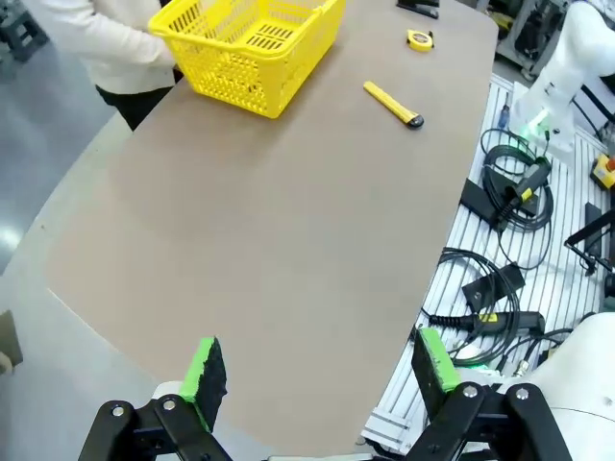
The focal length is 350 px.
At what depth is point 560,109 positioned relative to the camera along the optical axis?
2.324 feet

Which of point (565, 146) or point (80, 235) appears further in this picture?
point (565, 146)

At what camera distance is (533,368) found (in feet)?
1.892

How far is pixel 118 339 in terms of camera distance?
45.9 cm

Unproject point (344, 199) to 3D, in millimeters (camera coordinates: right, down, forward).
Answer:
(62, -56, 554)

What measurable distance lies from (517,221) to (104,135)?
1.935 metres

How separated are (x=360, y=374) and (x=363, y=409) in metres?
0.052

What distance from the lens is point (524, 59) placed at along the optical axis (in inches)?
73.62

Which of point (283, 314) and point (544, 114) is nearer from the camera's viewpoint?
point (283, 314)

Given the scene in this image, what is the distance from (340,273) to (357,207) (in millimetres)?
112

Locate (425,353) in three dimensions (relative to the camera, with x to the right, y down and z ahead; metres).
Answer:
(0.048, 0.048, 0.129)

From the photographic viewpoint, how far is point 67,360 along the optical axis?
3.934 ft

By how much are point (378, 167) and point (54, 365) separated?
1552 millimetres

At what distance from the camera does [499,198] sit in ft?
2.325

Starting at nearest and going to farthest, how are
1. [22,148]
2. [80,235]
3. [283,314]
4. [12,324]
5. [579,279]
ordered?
1. [283,314]
2. [80,235]
3. [579,279]
4. [12,324]
5. [22,148]

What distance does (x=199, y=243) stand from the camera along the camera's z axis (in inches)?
20.47

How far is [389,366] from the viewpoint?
458mm

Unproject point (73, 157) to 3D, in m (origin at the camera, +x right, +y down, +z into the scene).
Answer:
(-1.311, -0.429, 1.626)

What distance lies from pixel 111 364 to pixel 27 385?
534 millimetres

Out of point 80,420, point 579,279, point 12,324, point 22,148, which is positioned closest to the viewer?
point 579,279

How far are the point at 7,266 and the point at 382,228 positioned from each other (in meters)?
1.891

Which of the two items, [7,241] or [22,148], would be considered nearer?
[7,241]

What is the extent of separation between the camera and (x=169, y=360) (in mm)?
453
